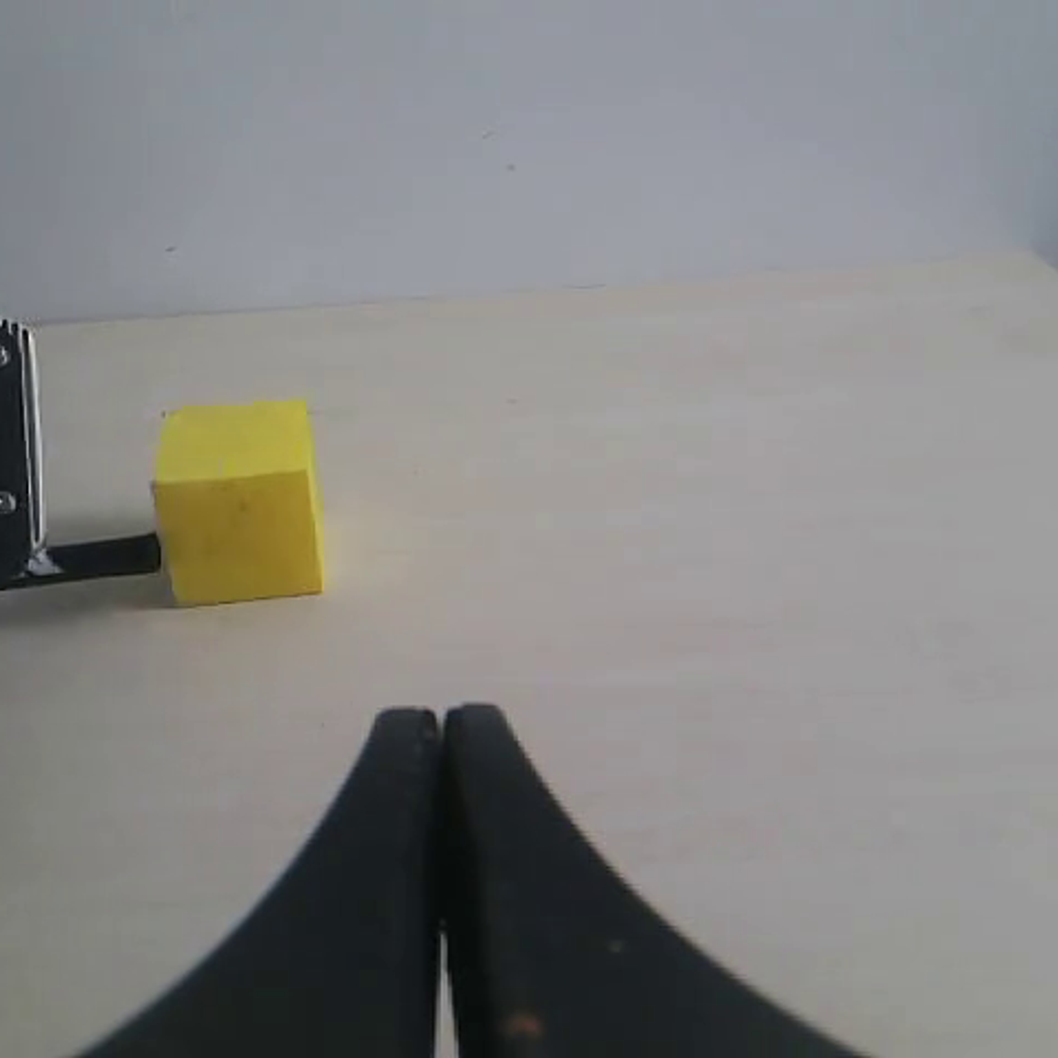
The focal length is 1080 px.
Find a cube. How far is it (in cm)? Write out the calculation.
Position in the image: (236, 474)
Opposite edges: (226, 406), (247, 599)
Apparent span = √((247 - 226)² + (599 - 406)²) = 194 px
Actual span ≈ 7.7 cm
Depth = focal length × actual span / apparent span = 1080 × 7.7 / 194 = 42.9 cm
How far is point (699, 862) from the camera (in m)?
0.312
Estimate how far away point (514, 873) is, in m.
0.083
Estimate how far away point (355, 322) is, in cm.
65.4
